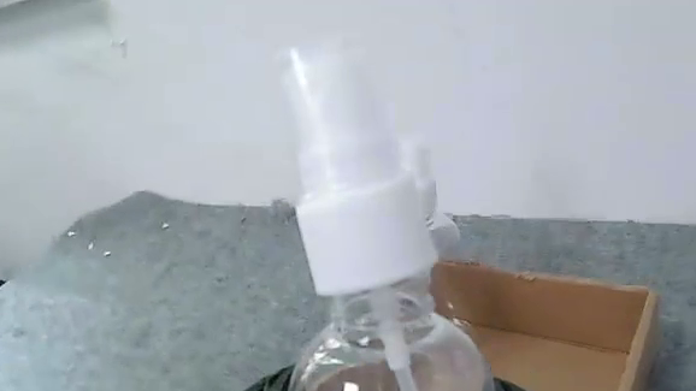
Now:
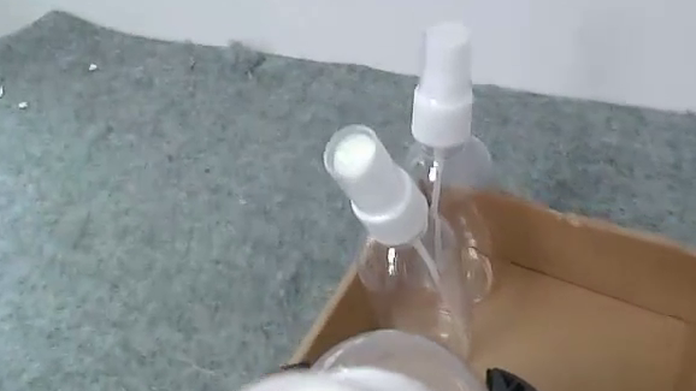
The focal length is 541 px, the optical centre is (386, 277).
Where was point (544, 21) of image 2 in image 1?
[506, 162]
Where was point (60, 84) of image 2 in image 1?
[137, 239]
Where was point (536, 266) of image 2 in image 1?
[506, 326]
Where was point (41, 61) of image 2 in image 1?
[123, 224]
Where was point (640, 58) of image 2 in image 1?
[582, 182]
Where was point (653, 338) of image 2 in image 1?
[603, 371]
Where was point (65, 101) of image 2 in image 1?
[140, 250]
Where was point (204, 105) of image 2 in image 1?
[249, 244]
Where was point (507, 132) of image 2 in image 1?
[486, 244]
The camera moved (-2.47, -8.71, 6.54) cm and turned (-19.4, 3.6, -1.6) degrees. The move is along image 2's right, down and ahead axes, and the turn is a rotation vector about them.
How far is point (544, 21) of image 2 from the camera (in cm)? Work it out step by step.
Match in image 1: (506, 162)
Lens distortion: small
Without the rotation = (506, 162) rotated by (19.4, -3.6, 1.6) degrees = (491, -46)
Disparity in y = -46 - 21 = -67 px
Pixels from centre = -46 - 277 = -323 px
Depth = (focal length * move down - pixels from centre * move ahead) / disparity = (541 * (-8.71) - (-323) * 6.54) / (-67) = (-4712.11 - (-2112.42)) / (-67) = -2599.69 / (-67) = 38.8 cm
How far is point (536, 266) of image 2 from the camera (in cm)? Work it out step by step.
Match in image 1: (506, 326)
Lens distortion: small
Without the rotation = (506, 326) rotated by (19.4, -3.6, 1.6) degrees = (474, 143)
Disparity in y = 143 - 266 = -123 px
Pixels from centre = 143 - 277 = -134 px
Depth = (focal length * move down - pixels from centre * move ahead) / disparity = (541 * (-8.71) - (-134) * 6.54) / (-123) = (-4712.11 - (-876.36)) / (-123) = -3835.75 / (-123) = 31.2 cm
